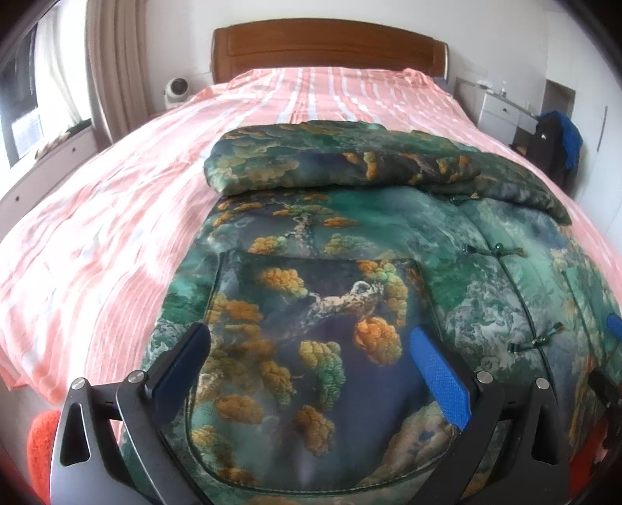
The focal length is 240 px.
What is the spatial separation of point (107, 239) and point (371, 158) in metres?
0.31

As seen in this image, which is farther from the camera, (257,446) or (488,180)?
(488,180)

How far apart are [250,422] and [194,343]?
46 mm

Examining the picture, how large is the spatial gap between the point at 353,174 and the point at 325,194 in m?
0.03

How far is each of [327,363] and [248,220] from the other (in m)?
0.13

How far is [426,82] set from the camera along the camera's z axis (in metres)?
1.23

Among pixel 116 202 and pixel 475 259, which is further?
pixel 116 202

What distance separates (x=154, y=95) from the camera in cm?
128.9

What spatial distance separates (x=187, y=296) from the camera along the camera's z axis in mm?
138

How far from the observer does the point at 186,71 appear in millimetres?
1265

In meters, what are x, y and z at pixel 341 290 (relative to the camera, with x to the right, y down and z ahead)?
(0.019, 0.020, 0.143)

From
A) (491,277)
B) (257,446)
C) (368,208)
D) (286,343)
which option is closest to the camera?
(257,446)

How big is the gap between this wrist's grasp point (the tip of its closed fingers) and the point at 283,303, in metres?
0.02

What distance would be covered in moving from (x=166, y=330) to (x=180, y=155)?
1.176 feet

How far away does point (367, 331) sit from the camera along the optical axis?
0.402ft

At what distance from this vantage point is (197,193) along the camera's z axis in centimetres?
25.5

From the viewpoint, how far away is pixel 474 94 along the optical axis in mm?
1221

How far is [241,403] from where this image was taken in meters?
0.10

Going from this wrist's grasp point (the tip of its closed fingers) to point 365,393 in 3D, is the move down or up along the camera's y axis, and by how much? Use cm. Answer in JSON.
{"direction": "down", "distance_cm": 3.0}

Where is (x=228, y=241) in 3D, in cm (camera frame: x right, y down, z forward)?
(-6.0, -1.2, 17.1)

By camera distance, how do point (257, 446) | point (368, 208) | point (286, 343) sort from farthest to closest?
point (368, 208), point (286, 343), point (257, 446)

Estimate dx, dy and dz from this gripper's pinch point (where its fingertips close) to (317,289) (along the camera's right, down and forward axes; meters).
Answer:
(0.005, -0.015, 0.012)

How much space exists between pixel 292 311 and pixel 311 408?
2.18 inches

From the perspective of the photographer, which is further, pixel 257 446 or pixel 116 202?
pixel 116 202

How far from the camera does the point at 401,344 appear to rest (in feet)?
0.38

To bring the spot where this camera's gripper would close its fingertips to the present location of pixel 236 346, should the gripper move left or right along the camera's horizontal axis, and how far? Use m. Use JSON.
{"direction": "left", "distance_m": 0.038}

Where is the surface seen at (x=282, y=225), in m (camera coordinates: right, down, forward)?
(-0.022, -0.025, 0.186)
